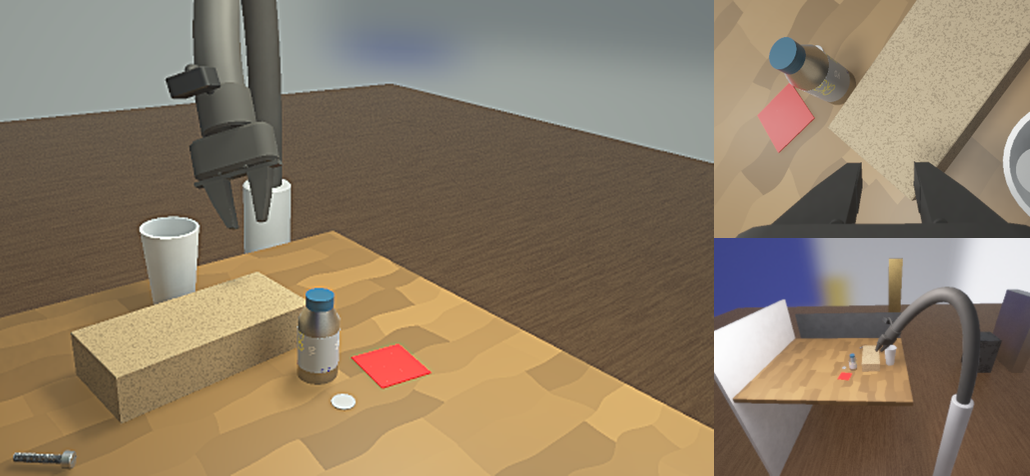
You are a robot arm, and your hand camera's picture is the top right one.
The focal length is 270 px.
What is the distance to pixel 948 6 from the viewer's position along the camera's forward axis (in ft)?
0.779

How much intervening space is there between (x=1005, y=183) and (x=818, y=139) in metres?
0.207

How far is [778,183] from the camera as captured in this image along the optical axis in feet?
1.117

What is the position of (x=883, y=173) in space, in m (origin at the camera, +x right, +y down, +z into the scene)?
(0.010, 0.046, 0.231)

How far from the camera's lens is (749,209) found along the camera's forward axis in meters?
0.351

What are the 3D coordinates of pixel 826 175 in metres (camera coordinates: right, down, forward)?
(-0.051, 0.065, 0.315)

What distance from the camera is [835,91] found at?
0.294m

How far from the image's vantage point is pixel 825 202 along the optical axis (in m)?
0.114

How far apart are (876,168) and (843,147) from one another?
0.087 metres

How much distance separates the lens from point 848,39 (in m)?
0.341

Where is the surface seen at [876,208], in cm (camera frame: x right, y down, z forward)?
(0.4, 9.2, 28.3)

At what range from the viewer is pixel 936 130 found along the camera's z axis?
22.0 centimetres

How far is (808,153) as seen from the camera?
331mm

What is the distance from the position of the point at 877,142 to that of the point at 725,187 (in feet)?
0.830

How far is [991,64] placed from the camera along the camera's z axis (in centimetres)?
21.3

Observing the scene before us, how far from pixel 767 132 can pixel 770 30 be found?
0.148 m
